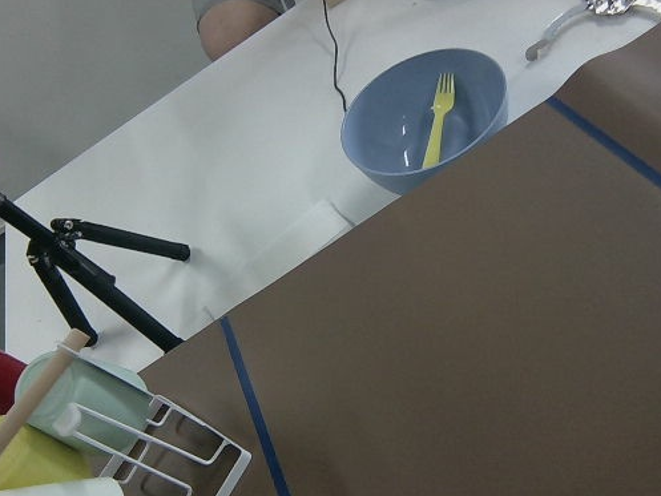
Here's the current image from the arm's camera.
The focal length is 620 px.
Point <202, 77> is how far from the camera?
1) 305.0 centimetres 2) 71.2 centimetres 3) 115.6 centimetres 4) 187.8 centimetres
3) 115.6 centimetres
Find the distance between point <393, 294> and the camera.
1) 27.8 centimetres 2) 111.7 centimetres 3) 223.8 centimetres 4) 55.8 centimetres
4) 55.8 centimetres
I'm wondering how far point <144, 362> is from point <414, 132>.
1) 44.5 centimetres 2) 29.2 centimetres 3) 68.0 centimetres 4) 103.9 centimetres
1) 44.5 centimetres
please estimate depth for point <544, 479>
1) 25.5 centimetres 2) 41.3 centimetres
2) 41.3 centimetres
